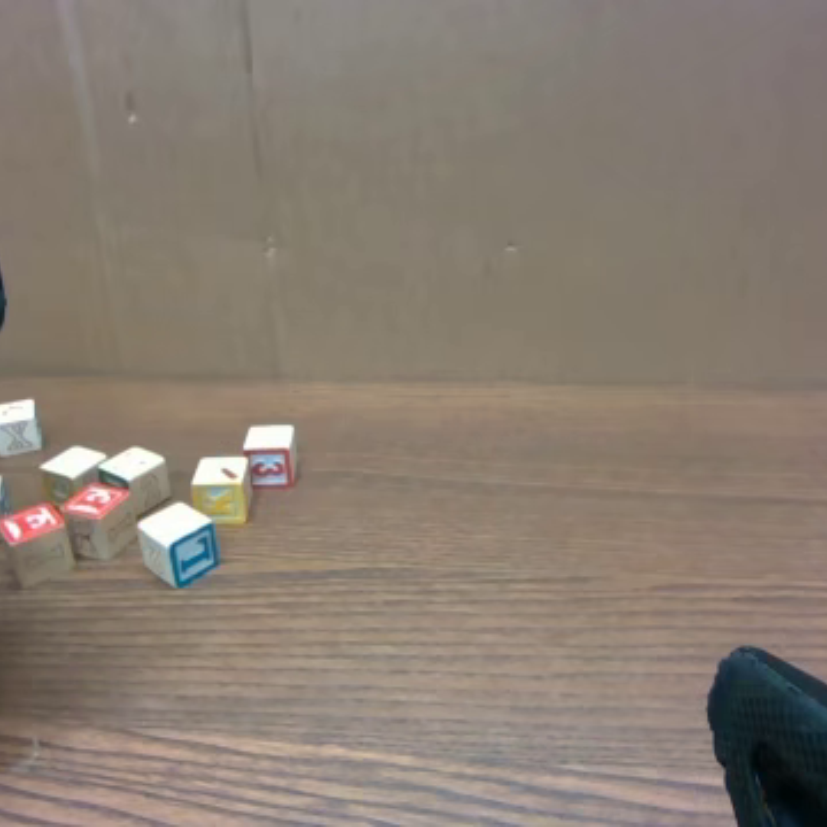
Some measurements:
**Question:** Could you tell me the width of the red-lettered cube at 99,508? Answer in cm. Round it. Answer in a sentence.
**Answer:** Measured across, the red-lettered cube at 99,508 comes to 4 centimetres.

